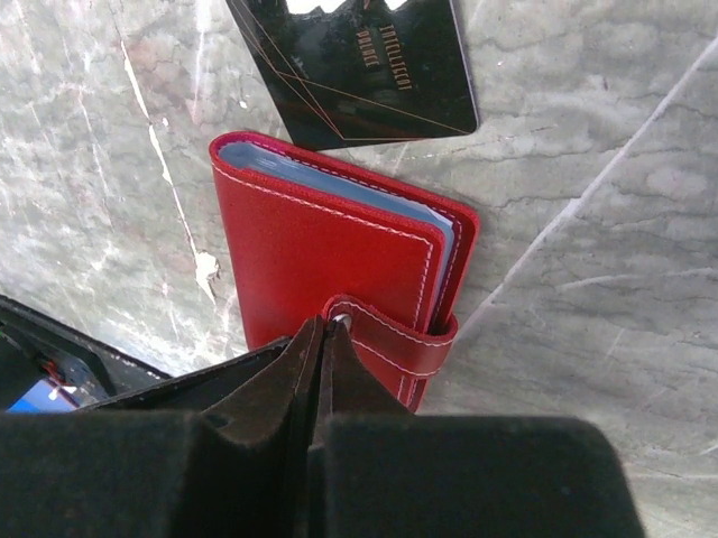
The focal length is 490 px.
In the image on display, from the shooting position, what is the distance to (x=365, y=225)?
12.6 centimetres

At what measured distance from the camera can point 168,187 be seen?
0.597ft

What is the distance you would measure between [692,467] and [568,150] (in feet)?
0.376

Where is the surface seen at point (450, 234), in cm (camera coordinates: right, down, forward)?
(2.3, -0.9, 12.5)

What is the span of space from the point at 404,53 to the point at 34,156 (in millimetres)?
190

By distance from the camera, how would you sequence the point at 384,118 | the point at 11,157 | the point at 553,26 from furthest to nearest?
the point at 11,157 > the point at 384,118 > the point at 553,26

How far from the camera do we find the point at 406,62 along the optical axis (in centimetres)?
10.8

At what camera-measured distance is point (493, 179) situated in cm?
11.9

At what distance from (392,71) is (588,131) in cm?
4.4

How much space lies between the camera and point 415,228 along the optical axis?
0.120 m

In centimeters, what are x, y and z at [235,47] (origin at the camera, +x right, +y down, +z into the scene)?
(-3.3, -5.9, 12.7)

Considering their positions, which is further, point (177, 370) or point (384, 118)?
point (177, 370)

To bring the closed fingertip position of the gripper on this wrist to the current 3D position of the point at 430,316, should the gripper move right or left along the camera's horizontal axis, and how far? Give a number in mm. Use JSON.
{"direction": "right", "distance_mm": 31}

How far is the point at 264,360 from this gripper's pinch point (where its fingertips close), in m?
0.036

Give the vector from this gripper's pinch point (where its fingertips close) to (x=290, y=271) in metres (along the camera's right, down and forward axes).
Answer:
(-0.012, -0.017, 0.005)

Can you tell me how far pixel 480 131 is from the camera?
11.3 cm

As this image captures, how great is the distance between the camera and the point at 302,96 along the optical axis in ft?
0.415

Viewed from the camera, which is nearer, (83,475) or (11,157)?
(83,475)

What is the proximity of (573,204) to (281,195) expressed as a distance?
74 mm

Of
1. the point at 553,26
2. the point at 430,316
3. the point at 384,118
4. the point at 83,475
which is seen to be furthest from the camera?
the point at 430,316

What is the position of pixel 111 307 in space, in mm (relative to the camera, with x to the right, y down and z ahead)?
(-150, 23, 289)

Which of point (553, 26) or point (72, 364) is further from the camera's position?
point (72, 364)

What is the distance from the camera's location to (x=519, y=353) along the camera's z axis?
0.154 metres

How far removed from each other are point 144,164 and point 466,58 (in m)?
0.129

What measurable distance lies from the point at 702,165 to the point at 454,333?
0.245 ft

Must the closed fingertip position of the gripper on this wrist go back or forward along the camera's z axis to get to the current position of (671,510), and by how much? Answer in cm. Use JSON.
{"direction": "forward", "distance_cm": 2.2}

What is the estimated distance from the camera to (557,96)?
10.1 cm
